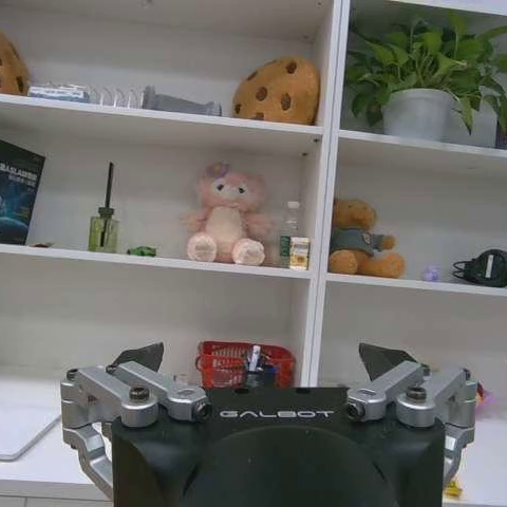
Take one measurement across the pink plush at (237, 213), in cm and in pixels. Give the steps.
Physical size ≈ 17.8 cm
Edge pixels: (199, 211), (267, 216)
Apparent size = √((267 - 199)² + (216 - 211)²) = 68 px
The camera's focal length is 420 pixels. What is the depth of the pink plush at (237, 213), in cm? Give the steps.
Depth = focal length × physical size / apparent size = 420 × 17.8 / 68 = 109.9 cm
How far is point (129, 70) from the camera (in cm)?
118.9
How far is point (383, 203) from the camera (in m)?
1.234
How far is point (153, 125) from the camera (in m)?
1.008
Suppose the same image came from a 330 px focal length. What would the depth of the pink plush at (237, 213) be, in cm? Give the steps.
Depth = focal length × physical size / apparent size = 330 × 17.8 / 68 = 86.4 cm
